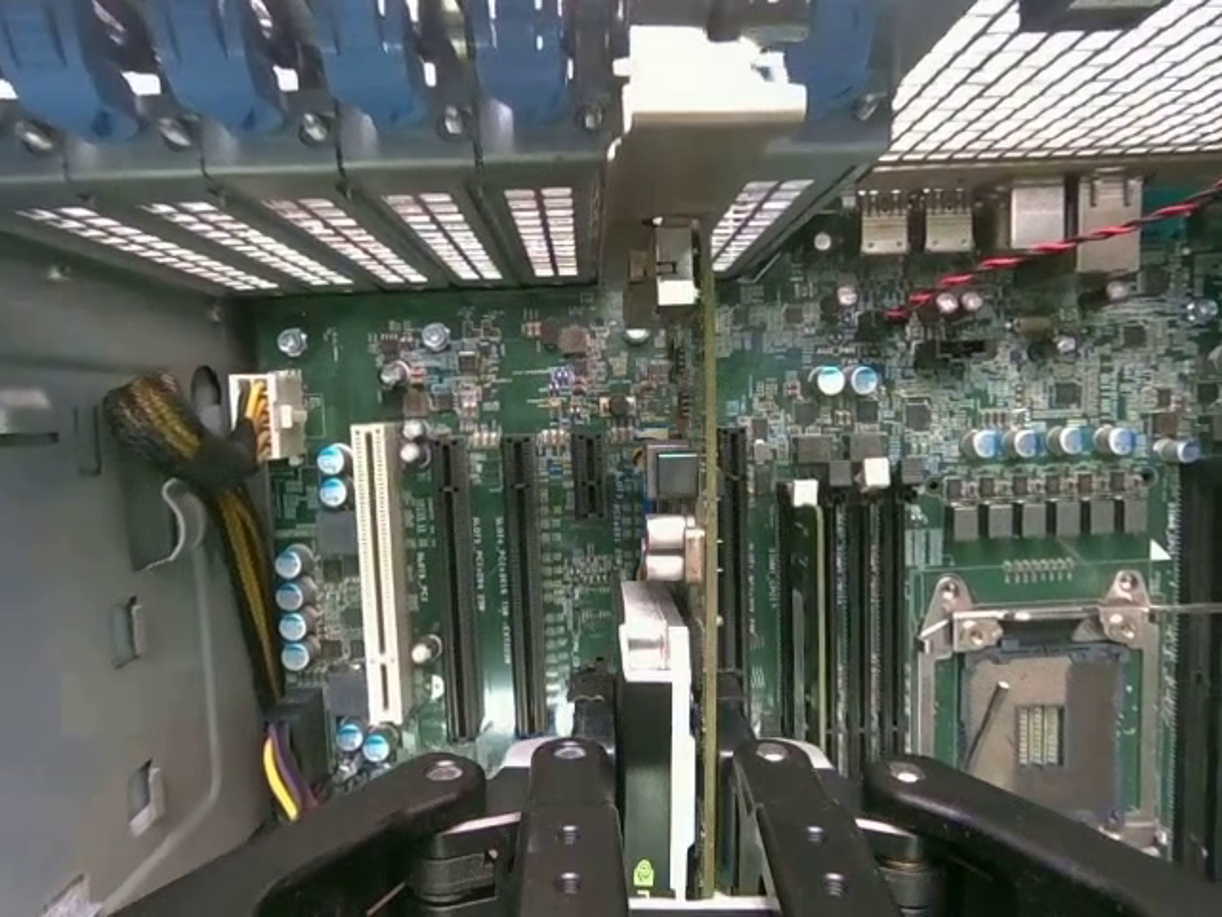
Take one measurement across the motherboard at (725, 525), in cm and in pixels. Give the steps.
Physical size ≈ 27.6 cm
Edge pixels: (273, 515), (1179, 536)
Size in the image = √((1179 − 273)² + (536 − 515)²) = 906 px
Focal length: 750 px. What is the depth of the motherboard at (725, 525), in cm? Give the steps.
Depth = focal length × physical size / size in the image = 750 × 27.6 / 906 = 22.8 cm
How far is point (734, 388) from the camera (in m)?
0.222
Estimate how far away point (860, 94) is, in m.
0.106
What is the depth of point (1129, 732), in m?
0.233
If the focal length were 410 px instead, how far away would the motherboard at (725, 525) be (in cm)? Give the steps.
Depth = focal length × physical size / size in the image = 410 × 27.6 / 906 = 12.5 cm
